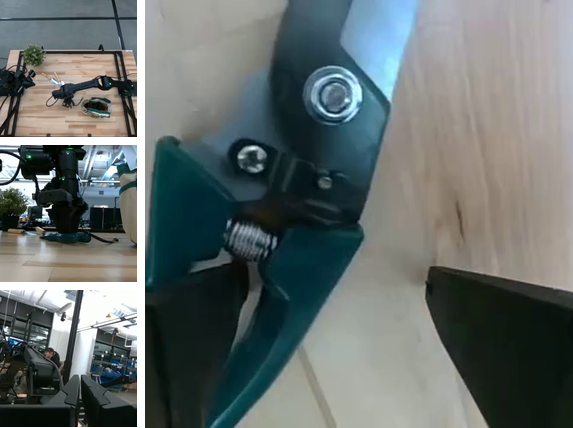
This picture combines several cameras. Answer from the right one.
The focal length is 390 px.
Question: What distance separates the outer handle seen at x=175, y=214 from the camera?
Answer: approximately 7.6cm

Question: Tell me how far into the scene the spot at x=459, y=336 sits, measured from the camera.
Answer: approximately 9.1cm

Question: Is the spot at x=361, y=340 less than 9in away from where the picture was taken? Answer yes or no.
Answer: yes

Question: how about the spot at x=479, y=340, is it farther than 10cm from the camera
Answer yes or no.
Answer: no

